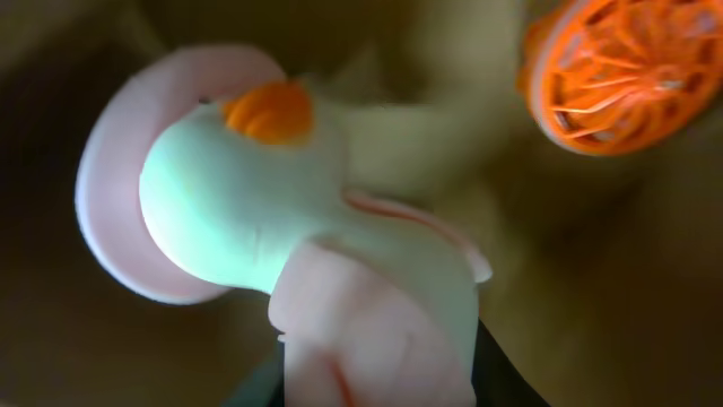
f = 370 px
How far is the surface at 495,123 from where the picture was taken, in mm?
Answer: 139 mm
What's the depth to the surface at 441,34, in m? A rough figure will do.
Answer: 0.12 m
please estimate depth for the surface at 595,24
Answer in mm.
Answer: 104 mm
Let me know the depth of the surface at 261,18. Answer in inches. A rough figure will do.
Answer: 5 in
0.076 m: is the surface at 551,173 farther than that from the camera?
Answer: yes
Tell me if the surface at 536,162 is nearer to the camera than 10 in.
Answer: yes
